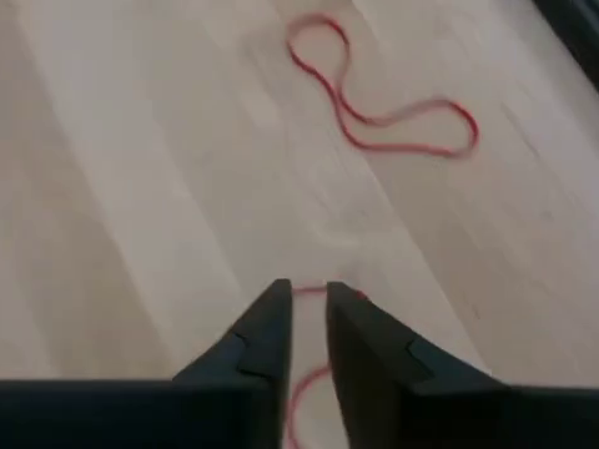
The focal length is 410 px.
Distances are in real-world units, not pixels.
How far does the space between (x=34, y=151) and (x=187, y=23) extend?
11.3 cm

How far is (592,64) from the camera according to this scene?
0.874 feet

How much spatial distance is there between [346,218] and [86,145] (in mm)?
145

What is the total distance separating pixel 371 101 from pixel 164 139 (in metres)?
0.12

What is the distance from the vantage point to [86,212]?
0.656 ft

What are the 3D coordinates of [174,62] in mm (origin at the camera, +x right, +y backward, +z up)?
(-72, -227, 93)

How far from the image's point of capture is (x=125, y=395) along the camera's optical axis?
0.03 meters

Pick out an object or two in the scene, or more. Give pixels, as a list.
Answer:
- red band [302, 373]

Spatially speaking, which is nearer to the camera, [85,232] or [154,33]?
[85,232]

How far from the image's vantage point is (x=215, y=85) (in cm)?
22.8

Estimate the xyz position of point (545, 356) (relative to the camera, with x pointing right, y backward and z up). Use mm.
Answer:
(130, -221, -70)

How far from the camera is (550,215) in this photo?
0.794ft

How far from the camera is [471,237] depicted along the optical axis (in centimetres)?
23.1

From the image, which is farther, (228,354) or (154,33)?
(154,33)

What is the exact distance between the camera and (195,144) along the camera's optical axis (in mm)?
218

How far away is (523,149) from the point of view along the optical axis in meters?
0.25

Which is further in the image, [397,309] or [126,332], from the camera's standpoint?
[397,309]

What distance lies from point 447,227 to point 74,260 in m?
0.20
